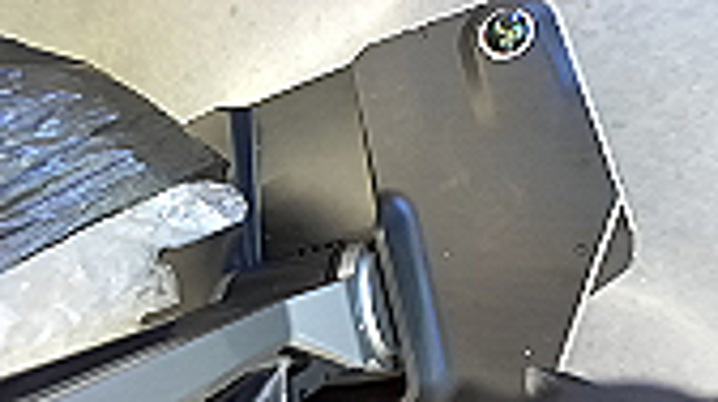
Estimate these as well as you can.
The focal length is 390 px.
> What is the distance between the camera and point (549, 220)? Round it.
Around 37 cm.
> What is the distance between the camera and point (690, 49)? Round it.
Around 56 cm.
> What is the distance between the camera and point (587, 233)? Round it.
Around 35 cm.
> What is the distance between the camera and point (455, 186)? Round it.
Around 41 cm.
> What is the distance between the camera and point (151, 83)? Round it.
Around 92 cm.
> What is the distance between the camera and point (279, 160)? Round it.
Around 55 cm.
